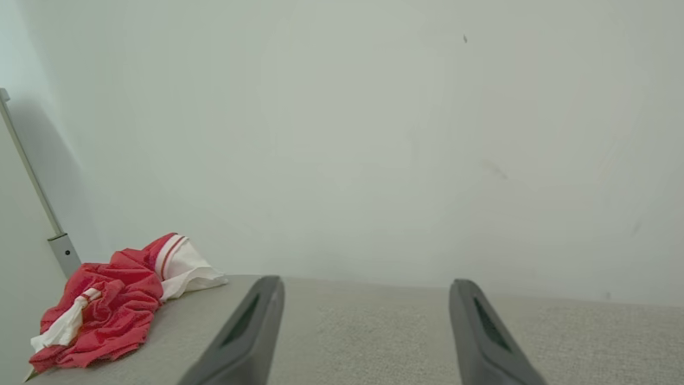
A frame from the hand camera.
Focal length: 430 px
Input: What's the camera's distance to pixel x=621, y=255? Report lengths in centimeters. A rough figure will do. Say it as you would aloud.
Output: Forty-seven centimetres.
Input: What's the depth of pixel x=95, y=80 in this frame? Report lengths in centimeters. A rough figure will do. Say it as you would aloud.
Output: Ninety-two centimetres.
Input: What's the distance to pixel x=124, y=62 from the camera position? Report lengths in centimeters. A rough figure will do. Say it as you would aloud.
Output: Eighty-five centimetres.
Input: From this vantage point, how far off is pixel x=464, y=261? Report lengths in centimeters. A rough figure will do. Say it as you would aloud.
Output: Fifty-nine centimetres.
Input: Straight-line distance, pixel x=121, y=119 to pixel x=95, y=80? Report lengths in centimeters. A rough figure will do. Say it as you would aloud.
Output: Nine centimetres.
